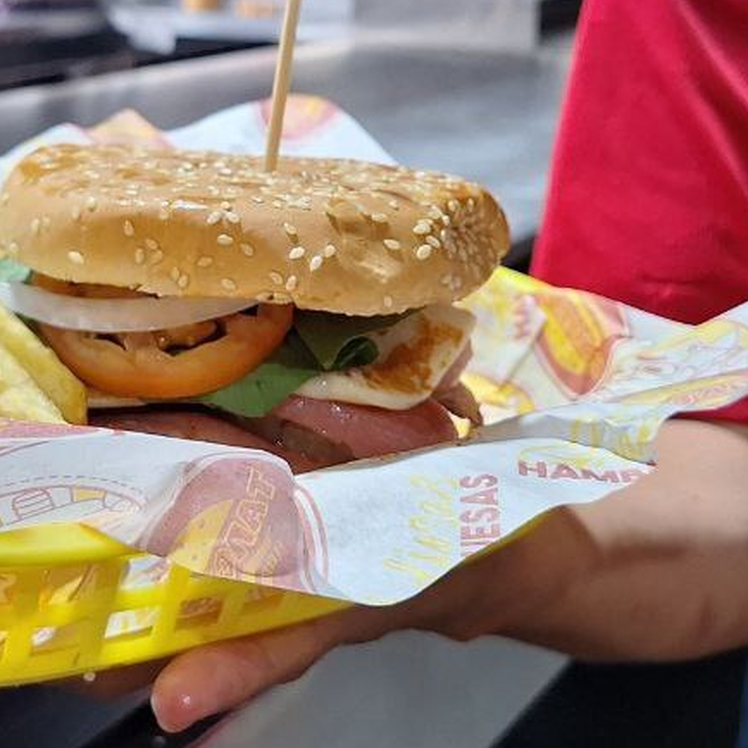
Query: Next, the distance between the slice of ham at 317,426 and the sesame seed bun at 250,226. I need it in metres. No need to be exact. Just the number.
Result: 0.06
